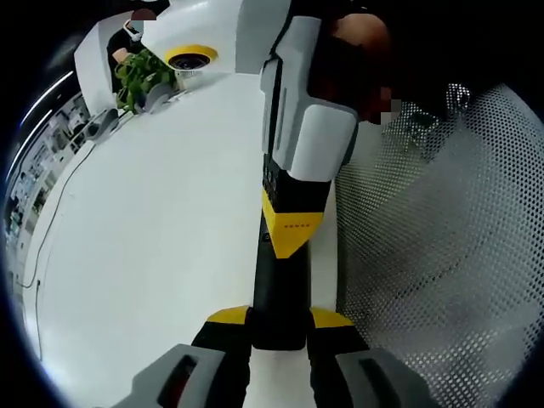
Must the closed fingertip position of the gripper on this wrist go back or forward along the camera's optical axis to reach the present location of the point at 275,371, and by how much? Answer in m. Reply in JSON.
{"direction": "back", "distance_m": 0.031}

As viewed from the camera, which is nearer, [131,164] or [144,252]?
[144,252]

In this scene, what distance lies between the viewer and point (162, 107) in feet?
1.240

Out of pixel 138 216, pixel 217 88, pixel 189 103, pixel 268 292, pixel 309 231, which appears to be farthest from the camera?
pixel 217 88

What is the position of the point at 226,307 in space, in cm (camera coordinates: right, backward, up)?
(-4.1, -12.0, -6.8)

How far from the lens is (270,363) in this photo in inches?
3.81

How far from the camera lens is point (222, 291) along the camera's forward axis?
0.126 metres

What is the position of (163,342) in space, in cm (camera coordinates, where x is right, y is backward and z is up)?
(-9.7, -9.8, -10.3)

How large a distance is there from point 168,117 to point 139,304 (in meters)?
0.404

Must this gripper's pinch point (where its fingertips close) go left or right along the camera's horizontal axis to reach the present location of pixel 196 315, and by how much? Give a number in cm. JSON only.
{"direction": "left", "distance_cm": 6.3}

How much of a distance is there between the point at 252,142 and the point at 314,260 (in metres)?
0.176

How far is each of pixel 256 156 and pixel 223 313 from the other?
0.178 metres

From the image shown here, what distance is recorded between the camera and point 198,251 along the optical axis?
145 mm

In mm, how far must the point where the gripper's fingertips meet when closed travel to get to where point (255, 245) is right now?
41

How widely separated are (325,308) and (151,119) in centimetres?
54.9

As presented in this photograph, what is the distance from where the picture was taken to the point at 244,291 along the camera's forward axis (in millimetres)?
127

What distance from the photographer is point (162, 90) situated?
344mm

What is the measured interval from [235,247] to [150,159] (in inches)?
9.01

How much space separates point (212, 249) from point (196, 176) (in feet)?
0.331

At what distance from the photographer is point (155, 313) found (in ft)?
0.364

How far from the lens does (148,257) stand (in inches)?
5.47

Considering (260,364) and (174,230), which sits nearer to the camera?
(260,364)

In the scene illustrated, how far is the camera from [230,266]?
0.453 feet

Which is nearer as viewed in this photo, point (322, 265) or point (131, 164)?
point (322, 265)

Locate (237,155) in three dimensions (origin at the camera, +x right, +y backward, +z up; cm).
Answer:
(-5.5, -21.4, 8.0)

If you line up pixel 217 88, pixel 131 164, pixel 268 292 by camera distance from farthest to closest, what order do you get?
pixel 217 88 > pixel 131 164 > pixel 268 292

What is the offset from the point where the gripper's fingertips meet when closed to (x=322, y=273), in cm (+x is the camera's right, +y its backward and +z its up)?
(3.6, -1.1, 0.7)
